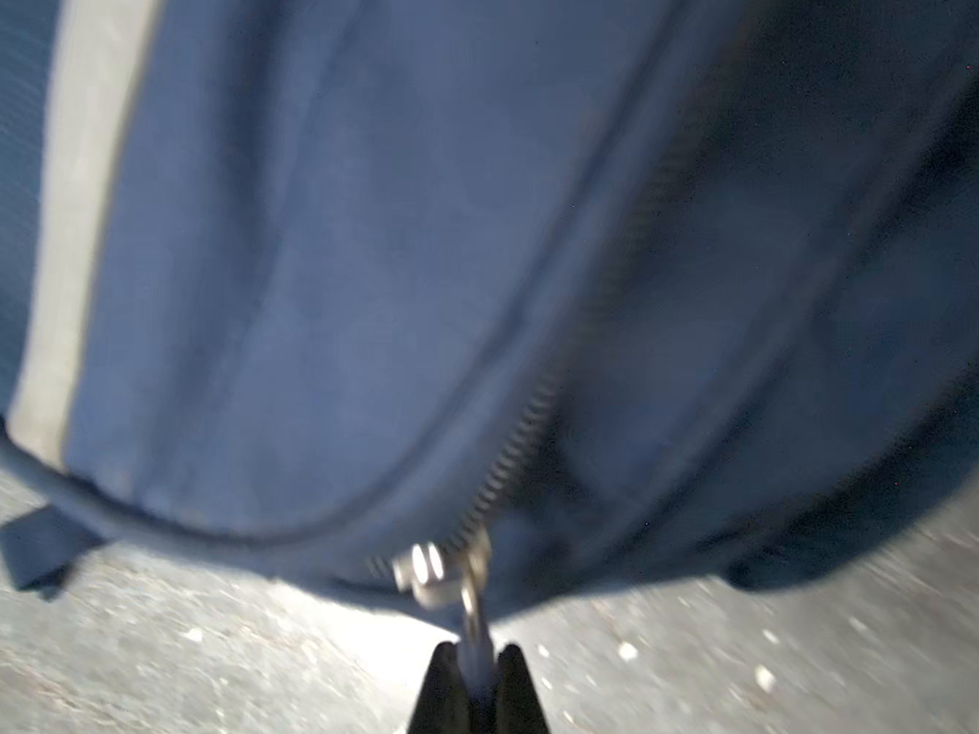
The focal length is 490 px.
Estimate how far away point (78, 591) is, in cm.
21.9
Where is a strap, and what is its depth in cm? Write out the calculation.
Position in the image: (43, 542)
Endpoints: (12, 520), (70, 573)
Size in pixels = sqrt((70 - 12)**2 + (573 - 520)**2) = 79 px
Physical size ~ 3.3 cm
Depth = focal length * physical size / size in pixels = 490 * 3.3 / 79 = 20.5 cm
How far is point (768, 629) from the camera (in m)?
0.185
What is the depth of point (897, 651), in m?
0.181
